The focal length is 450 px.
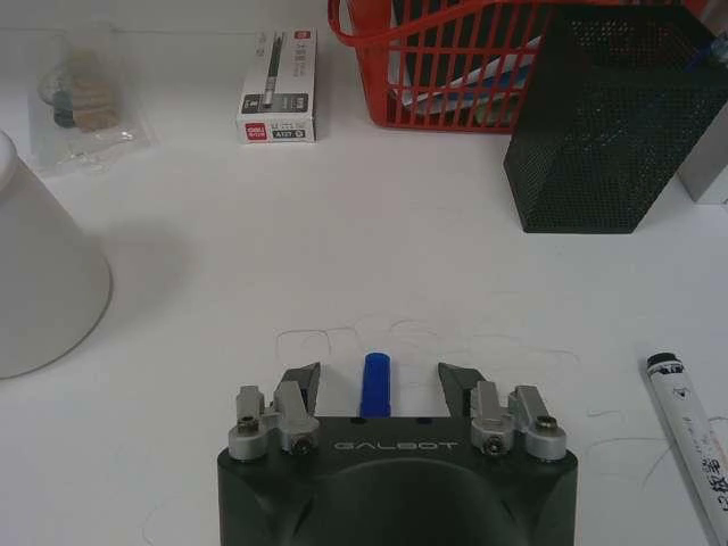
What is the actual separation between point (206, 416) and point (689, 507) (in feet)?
0.72

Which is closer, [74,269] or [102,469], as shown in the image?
[102,469]

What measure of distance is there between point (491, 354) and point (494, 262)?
6.3cm

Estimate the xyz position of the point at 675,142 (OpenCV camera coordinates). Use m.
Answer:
(0.161, -0.069, 0.225)

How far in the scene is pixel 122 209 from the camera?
298 millimetres

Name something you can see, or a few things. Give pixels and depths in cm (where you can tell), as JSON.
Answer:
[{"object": "pen box", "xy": [279, 85], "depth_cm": 34.8}, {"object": "blue-capped pen", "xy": [375, 386], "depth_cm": 20.6}, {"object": "red basket", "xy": [455, 58], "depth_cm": 29.0}, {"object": "black mesh holder", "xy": [614, 126]}, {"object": "black-capped marker", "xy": [685, 432], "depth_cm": 19.6}]

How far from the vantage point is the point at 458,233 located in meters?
0.28

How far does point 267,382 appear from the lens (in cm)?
22.4

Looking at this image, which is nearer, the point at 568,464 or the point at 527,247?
the point at 568,464

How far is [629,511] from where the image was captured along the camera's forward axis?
0.19m

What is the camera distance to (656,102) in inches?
8.17

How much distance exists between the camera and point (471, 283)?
10.28 inches

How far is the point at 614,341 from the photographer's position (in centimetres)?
23.8

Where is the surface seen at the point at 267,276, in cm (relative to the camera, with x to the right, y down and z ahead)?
(-5.4, 0.0, 26.4)

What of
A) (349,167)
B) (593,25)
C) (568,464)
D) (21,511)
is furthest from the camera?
(349,167)

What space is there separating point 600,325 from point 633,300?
0.03 m

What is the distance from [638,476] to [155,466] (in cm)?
21.8

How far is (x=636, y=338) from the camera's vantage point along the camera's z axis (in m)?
0.24
